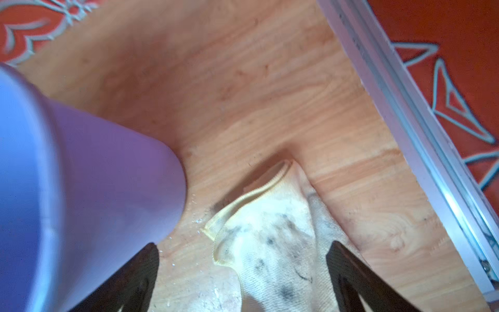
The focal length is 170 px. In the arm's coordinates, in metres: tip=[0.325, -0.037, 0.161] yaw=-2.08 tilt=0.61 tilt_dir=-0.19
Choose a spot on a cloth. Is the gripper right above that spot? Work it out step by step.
Cloth: pixel (273, 233)
Spot straight below the gripper: (267, 209)
Offset right in the picture ≈ 0.006 m
Offset up in the picture ≈ -0.029 m
Picture right, in the arm's axes = (cos(yaw), sin(yaw)) = (cos(-2.08), sin(-2.08)) = (-0.487, -0.873)
Picture up, in the arm's axes = (-sin(yaw), cos(yaw)) = (0.873, -0.487)
Move = offset right * picture right + offset up * picture up = 0.006 * (-0.487, -0.873) + (-0.029) * (0.873, -0.487) = (-0.028, 0.009) m
Goal = tip + move = (0.325, -0.037) + (-0.028, 0.009) = (0.297, -0.028) m
Length of the move = sqrt((-0.028)^2 + 0.009^2) = 0.029 m
Lined up (within 0.02 m)? 0.029 >= 0.02, so no
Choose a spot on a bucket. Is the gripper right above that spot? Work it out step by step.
Bucket: pixel (92, 181)
Spot straight below the gripper: (267, 209)
Offset right in the picture ≈ -0.106 m
Offset up in the picture ≈ 0.035 m
Picture right, in the arm's axes = (cos(yaw), sin(yaw)) = (cos(-2.08), sin(-2.08)) = (-0.487, -0.873)
Picture up, in the arm's axes = (-sin(yaw), cos(yaw)) = (0.873, -0.487)
Move = offset right * picture right + offset up * picture up = -0.106 * (-0.487, -0.873) + 0.035 * (0.873, -0.487) = (0.082, 0.075) m
Goal = tip + move = (0.325, -0.037) + (0.082, 0.075) = (0.407, 0.038) m
Length of the move = sqrt(0.082^2 + 0.075^2) = 0.111 m
Lined up (within 0.02 m)? 0.111 >= 0.02, so no
